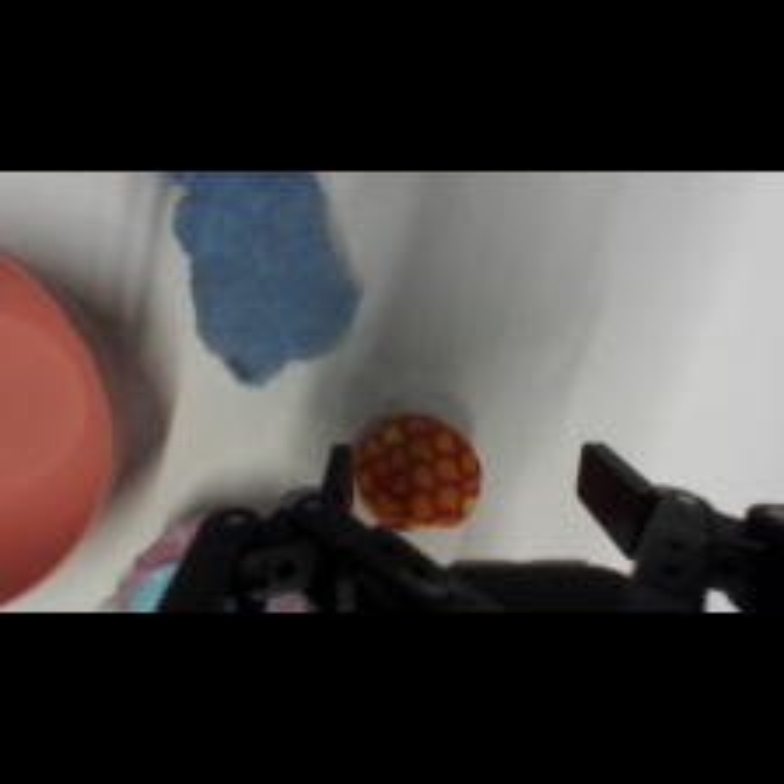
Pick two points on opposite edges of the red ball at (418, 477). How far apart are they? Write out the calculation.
True span: about 5.4 cm
Edge pixels: (418, 414), (418, 526)
Span in pixels = 526 - 414 = 112 px
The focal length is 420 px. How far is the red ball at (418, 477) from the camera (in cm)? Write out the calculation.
Depth = focal length * true span / span in pixels = 420 * 5.4 / 112 = 20.2 cm
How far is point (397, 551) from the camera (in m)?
0.09
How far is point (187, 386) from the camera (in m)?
0.23
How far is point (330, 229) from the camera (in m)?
0.23
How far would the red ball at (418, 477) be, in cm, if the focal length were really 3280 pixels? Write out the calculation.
Depth = focal length * true span / span in pixels = 3280 * 5.4 / 112 = 158.1 cm
